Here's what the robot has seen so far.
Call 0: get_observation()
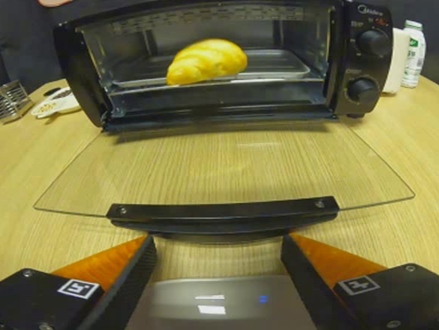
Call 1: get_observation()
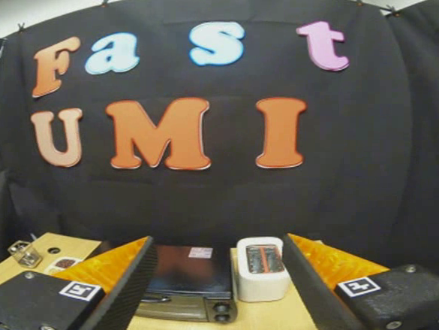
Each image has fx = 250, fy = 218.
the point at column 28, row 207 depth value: 0.955 m
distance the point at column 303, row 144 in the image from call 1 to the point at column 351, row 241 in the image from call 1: 0.529 m
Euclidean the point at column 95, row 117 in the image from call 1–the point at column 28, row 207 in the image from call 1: 0.671 m
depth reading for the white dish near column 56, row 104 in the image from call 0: 0.433 m
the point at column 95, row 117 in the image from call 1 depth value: 0.871 m
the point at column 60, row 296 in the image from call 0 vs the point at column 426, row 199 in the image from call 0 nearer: The point at column 60, row 296 in the image from call 0
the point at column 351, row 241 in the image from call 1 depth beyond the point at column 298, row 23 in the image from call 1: 0.120 m
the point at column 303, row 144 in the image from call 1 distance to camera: 0.845 m
